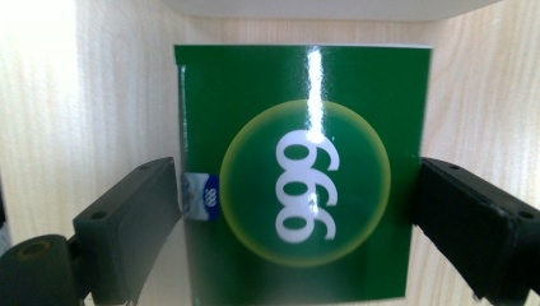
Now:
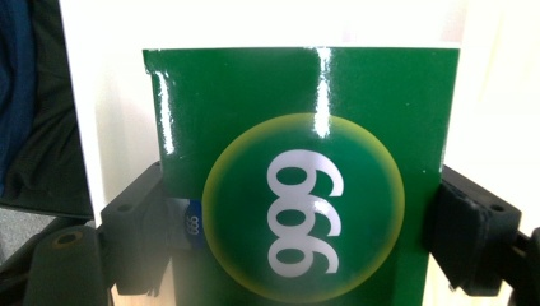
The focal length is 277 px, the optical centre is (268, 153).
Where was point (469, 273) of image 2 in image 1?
on the gripper
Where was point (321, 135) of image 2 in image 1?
moved
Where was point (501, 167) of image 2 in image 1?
out of view
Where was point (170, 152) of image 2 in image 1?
moved
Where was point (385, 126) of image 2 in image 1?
moved
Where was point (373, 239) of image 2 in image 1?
moved
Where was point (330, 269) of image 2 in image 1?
moved
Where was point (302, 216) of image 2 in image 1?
moved
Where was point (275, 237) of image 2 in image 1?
moved
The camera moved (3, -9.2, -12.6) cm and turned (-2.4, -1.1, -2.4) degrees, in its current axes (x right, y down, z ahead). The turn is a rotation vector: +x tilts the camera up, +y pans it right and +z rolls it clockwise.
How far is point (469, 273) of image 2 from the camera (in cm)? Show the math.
Same point in image 1: it moves with the camera, so can't triangulate
Depth by eye: about 6.7 cm
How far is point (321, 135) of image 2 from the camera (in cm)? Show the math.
Same point in image 1: it moved, so can't triangulate
Depth by eye: about 7.1 cm
